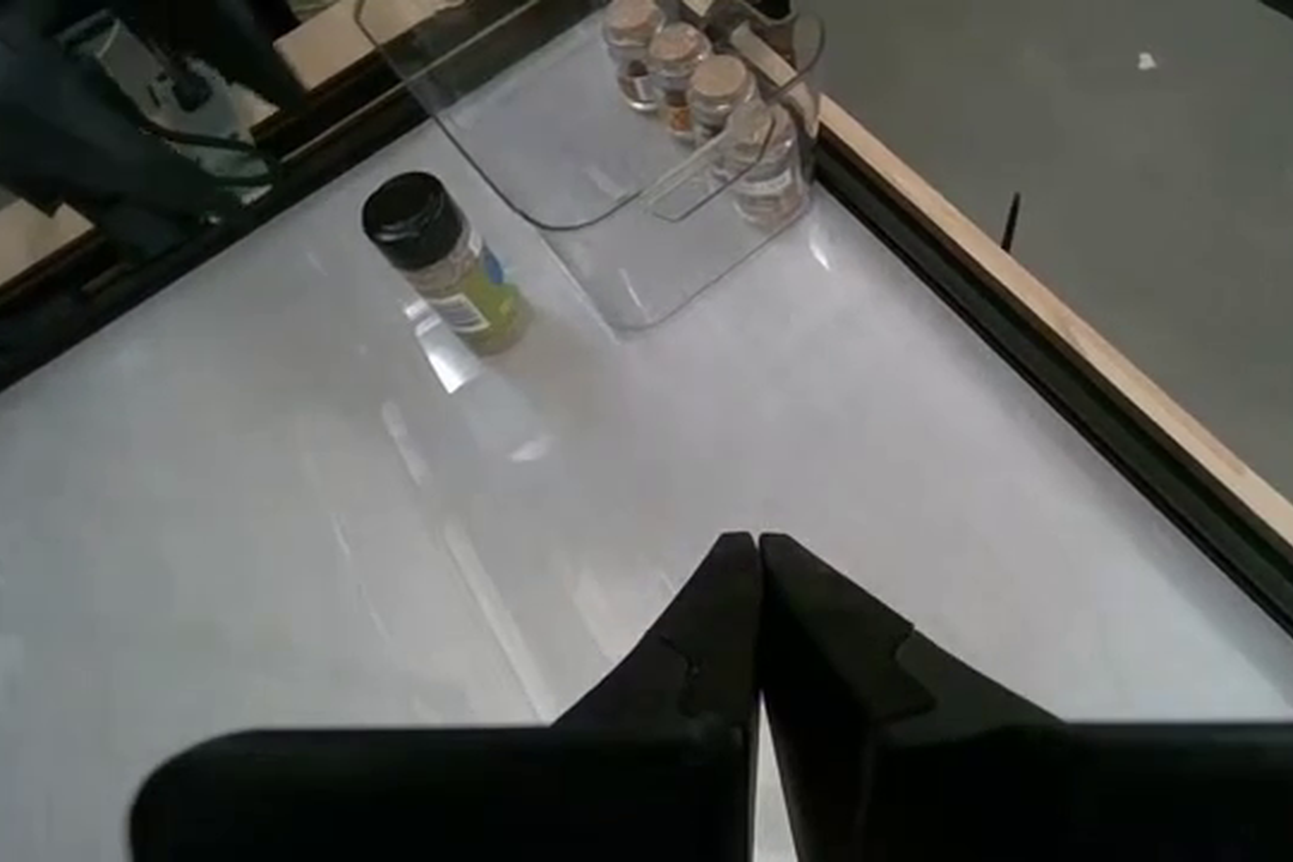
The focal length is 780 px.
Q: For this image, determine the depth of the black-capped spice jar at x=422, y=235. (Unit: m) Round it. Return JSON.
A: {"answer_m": 0.37}
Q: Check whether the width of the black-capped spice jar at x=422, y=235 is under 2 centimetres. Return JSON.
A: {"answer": false}
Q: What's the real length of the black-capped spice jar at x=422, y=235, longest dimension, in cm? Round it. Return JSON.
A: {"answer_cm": 11}
